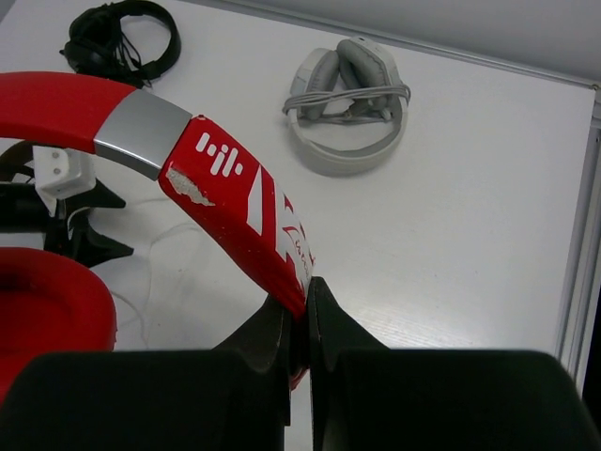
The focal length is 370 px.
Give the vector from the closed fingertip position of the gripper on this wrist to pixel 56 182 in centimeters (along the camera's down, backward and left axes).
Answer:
(-6.7, -20.4, 23.9)

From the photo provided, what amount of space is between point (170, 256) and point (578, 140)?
0.648 meters

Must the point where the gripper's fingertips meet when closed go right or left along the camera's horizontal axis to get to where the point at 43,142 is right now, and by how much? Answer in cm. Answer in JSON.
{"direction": "left", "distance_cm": 5.5}

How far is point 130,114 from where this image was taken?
8.4 cm

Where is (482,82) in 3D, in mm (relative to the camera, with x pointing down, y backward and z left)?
(-243, -601, -287)

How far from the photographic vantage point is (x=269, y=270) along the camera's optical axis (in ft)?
0.327

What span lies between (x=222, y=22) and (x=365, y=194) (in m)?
0.436

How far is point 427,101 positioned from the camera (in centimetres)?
59.9

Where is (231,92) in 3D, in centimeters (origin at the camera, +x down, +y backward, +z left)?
(-23.8, -63.8, 13.2)

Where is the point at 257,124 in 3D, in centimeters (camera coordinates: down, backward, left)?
(-17.6, -61.6, 8.3)

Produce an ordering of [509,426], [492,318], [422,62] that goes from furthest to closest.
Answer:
1. [422,62]
2. [492,318]
3. [509,426]

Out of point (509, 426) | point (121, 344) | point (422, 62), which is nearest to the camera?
point (509, 426)

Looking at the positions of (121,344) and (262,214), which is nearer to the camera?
(262,214)

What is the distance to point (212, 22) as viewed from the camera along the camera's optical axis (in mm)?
688

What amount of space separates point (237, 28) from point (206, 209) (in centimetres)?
70.5

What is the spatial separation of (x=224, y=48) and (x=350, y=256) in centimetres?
44.4

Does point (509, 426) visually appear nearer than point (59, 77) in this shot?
Yes

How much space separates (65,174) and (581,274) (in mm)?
643

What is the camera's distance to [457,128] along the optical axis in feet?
1.907

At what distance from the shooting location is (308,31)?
2.173 ft

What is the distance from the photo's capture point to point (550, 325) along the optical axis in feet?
1.597

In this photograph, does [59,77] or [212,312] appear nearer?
[59,77]

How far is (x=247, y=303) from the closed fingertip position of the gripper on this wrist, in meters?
0.400

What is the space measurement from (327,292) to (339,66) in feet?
1.717

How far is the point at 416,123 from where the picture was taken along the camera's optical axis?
0.590m

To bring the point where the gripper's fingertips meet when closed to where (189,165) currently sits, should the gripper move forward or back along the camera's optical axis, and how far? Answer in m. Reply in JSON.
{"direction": "back", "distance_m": 0.065}

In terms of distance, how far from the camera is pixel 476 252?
52.3 cm
